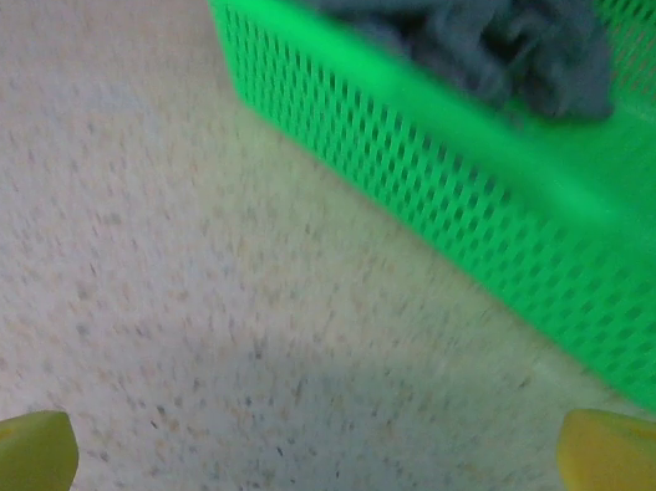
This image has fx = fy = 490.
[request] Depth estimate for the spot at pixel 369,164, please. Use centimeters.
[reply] Approx. 22.7 cm.
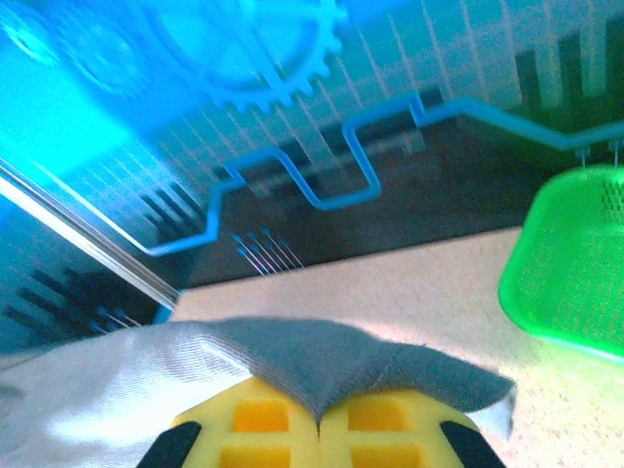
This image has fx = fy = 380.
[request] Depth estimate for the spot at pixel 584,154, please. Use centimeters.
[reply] Approx. 51.2 cm.
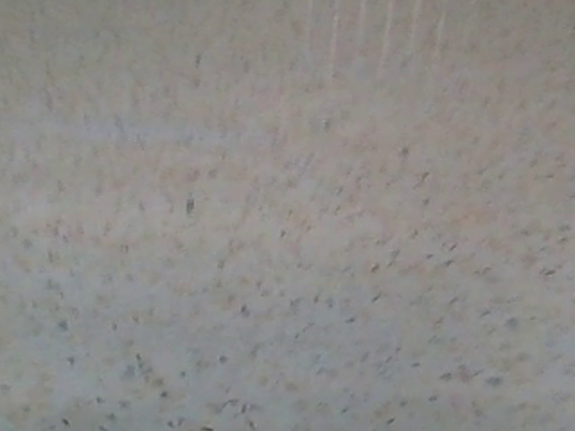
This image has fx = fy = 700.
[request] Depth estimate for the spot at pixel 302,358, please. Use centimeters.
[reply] Approx. 21.9 cm.
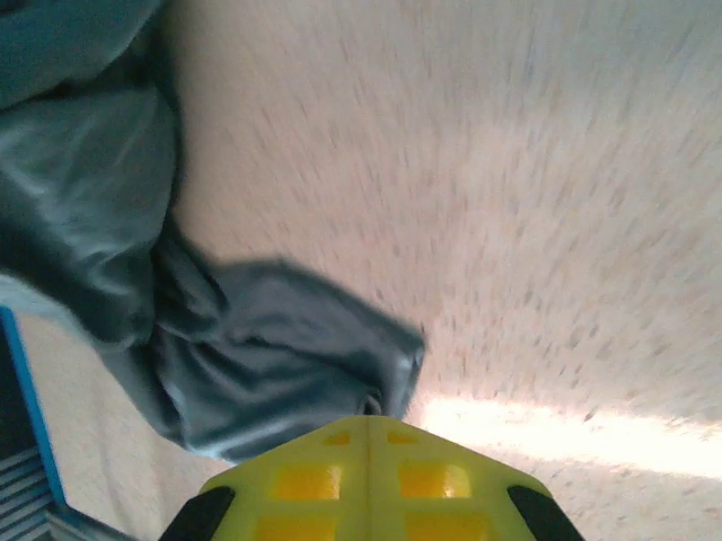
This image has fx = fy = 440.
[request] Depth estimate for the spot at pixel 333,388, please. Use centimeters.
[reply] Approx. 24.6 cm.
